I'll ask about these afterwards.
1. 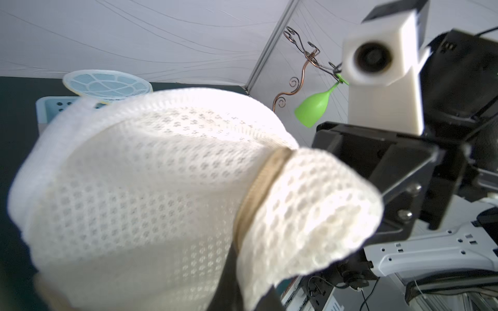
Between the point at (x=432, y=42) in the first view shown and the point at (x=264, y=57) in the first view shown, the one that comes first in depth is the point at (x=432, y=42) in the first view shown.
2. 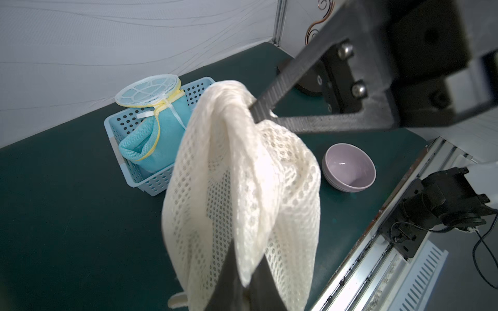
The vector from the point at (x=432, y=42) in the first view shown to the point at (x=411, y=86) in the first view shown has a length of 2.0 centimetres.
